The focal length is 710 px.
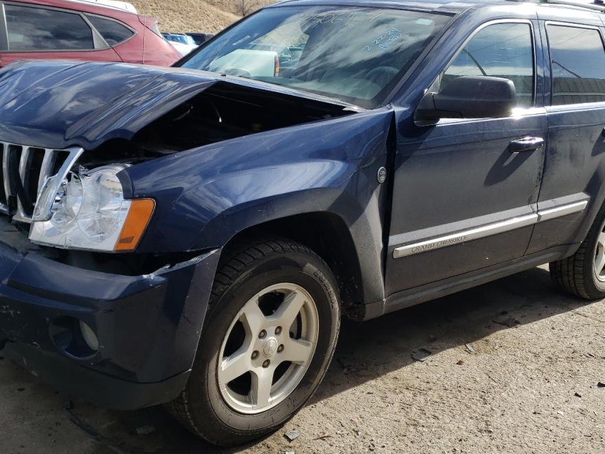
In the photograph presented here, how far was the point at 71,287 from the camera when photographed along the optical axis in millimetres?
2322

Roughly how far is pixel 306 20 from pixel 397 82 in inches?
35.6

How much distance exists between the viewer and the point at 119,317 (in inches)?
90.4

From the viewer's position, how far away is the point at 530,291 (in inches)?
203

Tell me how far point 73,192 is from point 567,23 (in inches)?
125

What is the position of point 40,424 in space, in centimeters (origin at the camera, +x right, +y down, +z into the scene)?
(-108, 82, 294)

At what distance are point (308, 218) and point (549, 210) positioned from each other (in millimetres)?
1776

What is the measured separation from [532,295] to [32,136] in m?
3.66

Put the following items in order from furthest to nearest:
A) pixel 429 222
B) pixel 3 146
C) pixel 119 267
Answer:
pixel 429 222
pixel 3 146
pixel 119 267

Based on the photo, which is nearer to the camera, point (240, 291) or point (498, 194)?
point (240, 291)

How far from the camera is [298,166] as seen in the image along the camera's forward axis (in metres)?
2.76

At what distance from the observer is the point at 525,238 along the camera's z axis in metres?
4.00

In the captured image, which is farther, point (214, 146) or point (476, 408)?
point (476, 408)

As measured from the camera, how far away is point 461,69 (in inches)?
137

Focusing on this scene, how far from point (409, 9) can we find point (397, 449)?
220 centimetres

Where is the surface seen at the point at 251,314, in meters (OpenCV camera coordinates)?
(-0.20, 0.34, 2.77)

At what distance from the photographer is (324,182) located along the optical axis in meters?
2.83

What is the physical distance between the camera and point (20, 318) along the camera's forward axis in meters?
2.42

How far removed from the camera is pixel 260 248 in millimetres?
2698

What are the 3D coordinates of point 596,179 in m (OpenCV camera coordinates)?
(1.82, -0.29, 4.43)

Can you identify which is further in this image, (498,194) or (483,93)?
(498,194)

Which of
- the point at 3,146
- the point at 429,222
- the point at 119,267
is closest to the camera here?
the point at 119,267

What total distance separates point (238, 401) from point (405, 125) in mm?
1385
